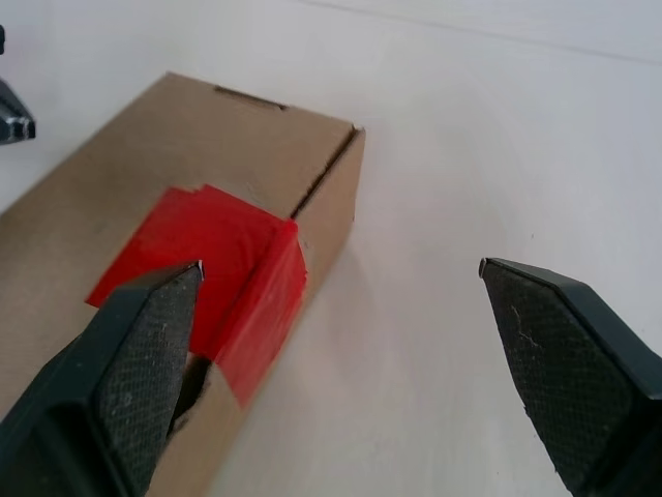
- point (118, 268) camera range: 4.4 in
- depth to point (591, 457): 2.5 in
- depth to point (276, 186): 5.1 in
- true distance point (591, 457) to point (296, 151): 4.4 in
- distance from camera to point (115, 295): 2.8 in
